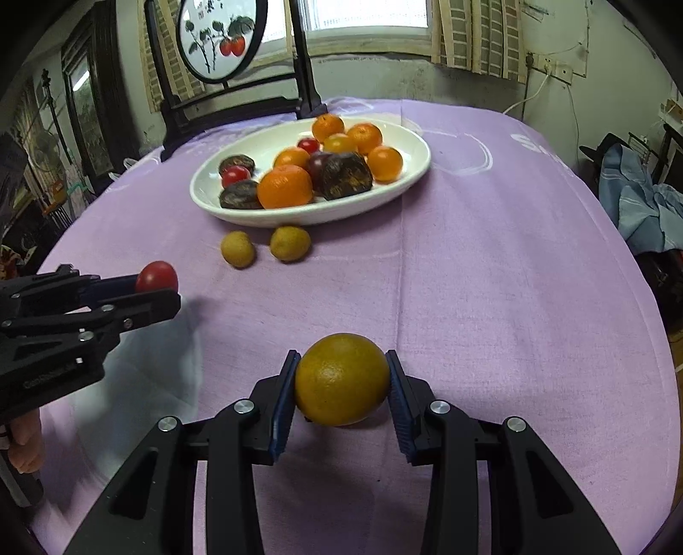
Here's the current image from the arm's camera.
Q: Which of the two gets the larger horizontal pixel coordinate, the red tomato near (157,274) or the yellow-brown round fruit near (342,374)?
A: the yellow-brown round fruit
Q: Which direction should the yellow-brown round fruit near (342,374) be pushed, toward the camera or away from the camera, so it ends up the same distance from the lens as the yellow-green fruit near (238,251)?
A: away from the camera
Q: Someone ordered these by distance from the lens, farthest first: the yellow-green fruit near (238,251), then the yellow-brown round fruit near (342,374). Is that wrong or correct?
A: correct
Q: If things can only be pushed leftward in the camera's view, which of the yellow-brown round fruit near (342,374) or the yellow-green fruit near (238,251) should be pushed to widen the gap between them?
A: the yellow-green fruit
